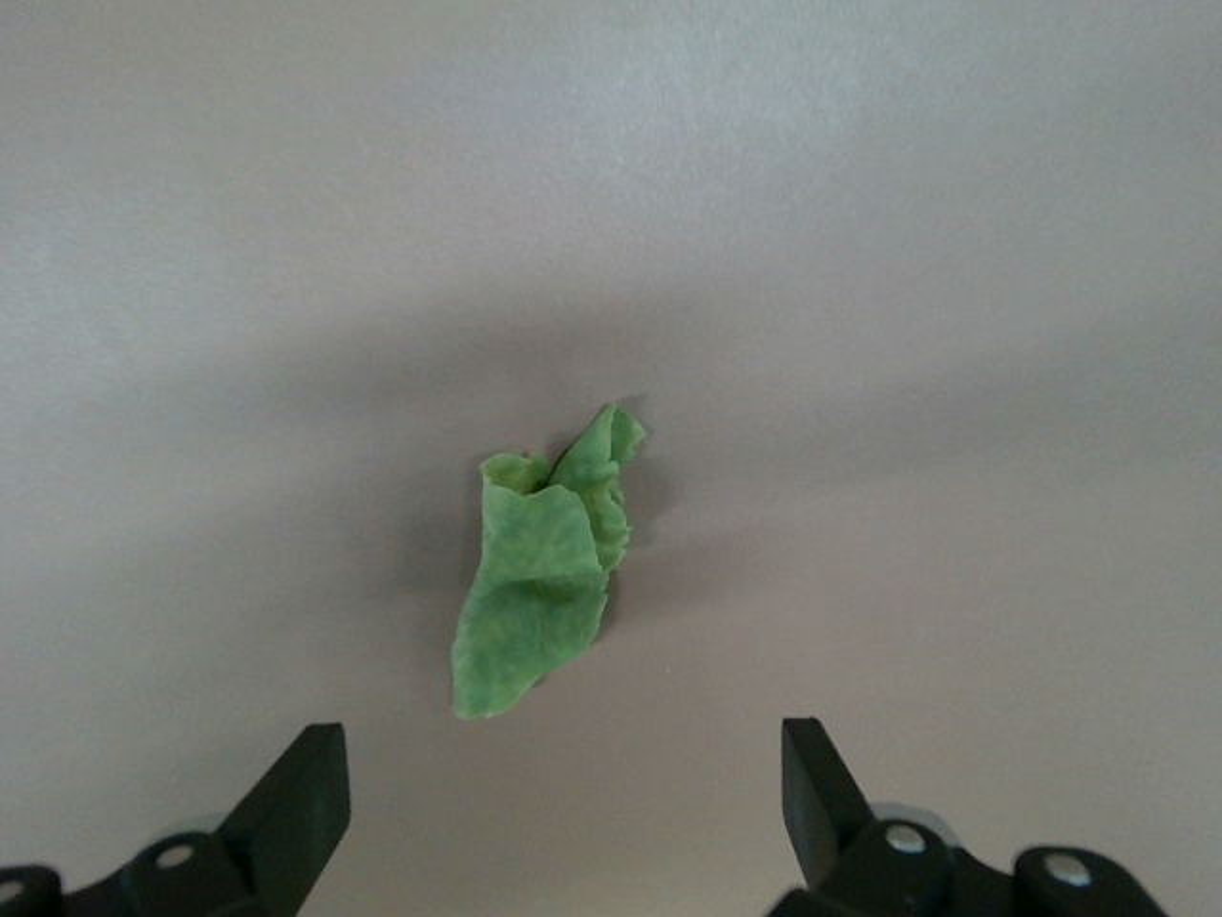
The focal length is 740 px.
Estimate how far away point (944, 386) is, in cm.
27.6
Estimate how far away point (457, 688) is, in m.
0.32
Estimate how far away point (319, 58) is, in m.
0.24
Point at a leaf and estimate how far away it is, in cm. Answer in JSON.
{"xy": [554, 526], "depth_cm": 28.1}
